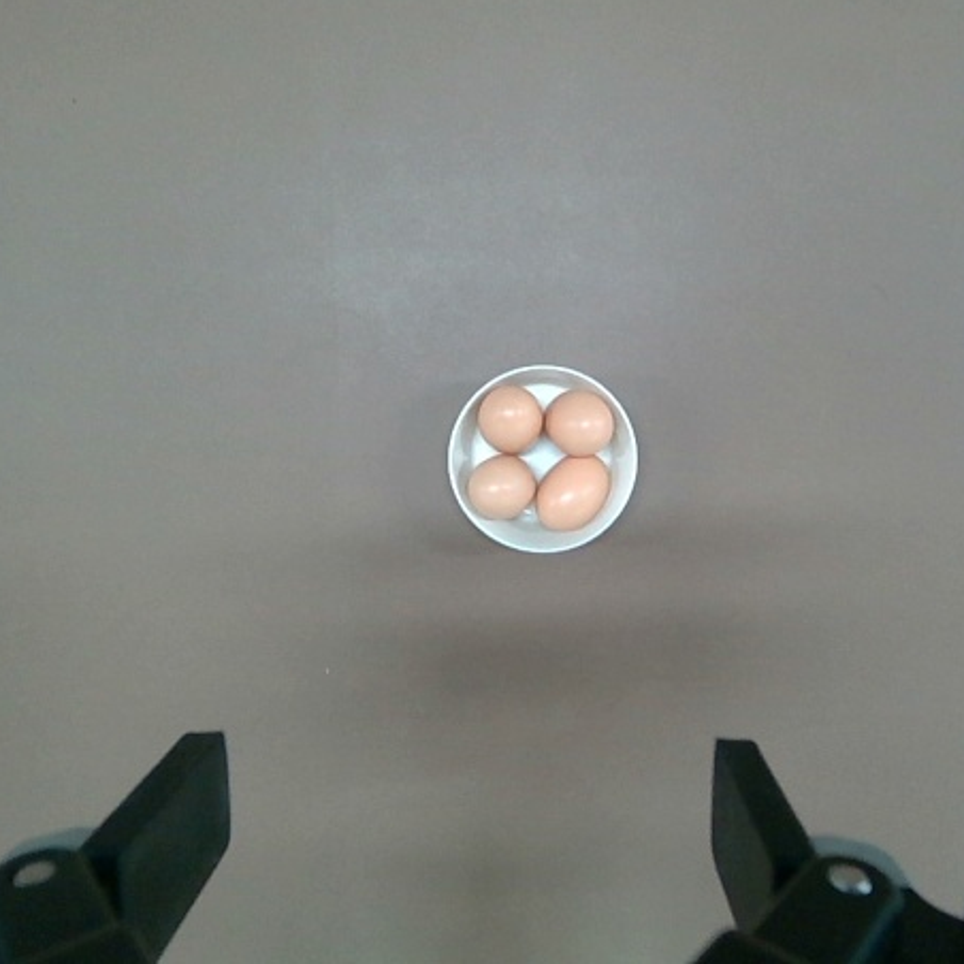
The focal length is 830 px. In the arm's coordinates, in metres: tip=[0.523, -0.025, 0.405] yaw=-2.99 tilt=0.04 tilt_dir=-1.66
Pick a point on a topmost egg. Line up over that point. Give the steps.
Topmost egg: pixel (581, 425)
Where the gripper would land: (504, 506)
Gap right in the image ≈ 0.048 m
Gap up in the image ≈ 0.050 m
Image right, in the arm's axes = (cos(yaw), sin(yaw)) = (cos(-2.99), sin(-2.99)) = (-0.989, -0.151)
Image up, in the arm's axes = (-sin(yaw), cos(yaw)) = (0.151, -0.989)
Move = gap right × image right + gap up × image up = 0.048 × (-0.989, -0.151) + 0.050 × (0.151, -0.989) = (-0.040, -0.057) m
New position = tip + move = (0.523, -0.025) + (-0.040, -0.057) = (0.483, -0.082) m
Distance to move = √((-0.040)² + (-0.057)²) = 0.070 m
Lined up already (within 0.02 m)? 0.070 ≥ 0.02, so no
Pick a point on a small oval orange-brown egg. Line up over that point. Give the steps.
Small oval orange-brown egg: pixel (572, 493)
Where the gripper would land: (504, 506)
Gap right in the image ≈ 0.043 m
Gap up in the image ≈ 0.008 m
Image right, in the arm's axes = (cos(yaw), sin(yaw)) = (cos(-2.99), sin(-2.99)) = (-0.989, -0.151)
Image up, in the arm's axes = (-sin(yaw), cos(yaw)) = (0.151, -0.989)
Move = gap right × image right + gap up × image up = 0.043 × (-0.989, -0.151) + 0.008 × (0.151, -0.989) = (-0.041, -0.014) m
New position = tip + move = (0.523, -0.025) + (-0.041, -0.014) = (0.482, -0.039) m
Distance to move = √((-0.041)² + (-0.014)²) = 0.043 m
Lined up already (within 0.02 m)? 0.043 ≥ 0.02, so no
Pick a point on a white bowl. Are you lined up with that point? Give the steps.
White bowl: pixel (542, 378)
Where the gripper would land: (504, 506)
Gap right in the image ≈ 0.026 m
Gap up in the image ≈ 0.081 m
Image right, in the arm's axes = (cos(yaw), sin(yaw)) = (cos(-2.99), sin(-2.99)) = (-0.989, -0.151)
Image up, in the arm's axes = (-sin(yaw), cos(yaw)) = (0.151, -0.989)
Move = gap right × image right + gap up × image up = 0.026 × (-0.989, -0.151) + 0.081 × (0.151, -0.989) = (-0.013, -0.084) m
New position = tip + move = (0.523, -0.025) + (-0.013, -0.084) = (0.510, -0.109) m
Distance to move = √((-0.013)² + (-0.084)²) = 0.085 m
Lined up (within 0.02 m)? 0.085 ≥ 0.02, so no
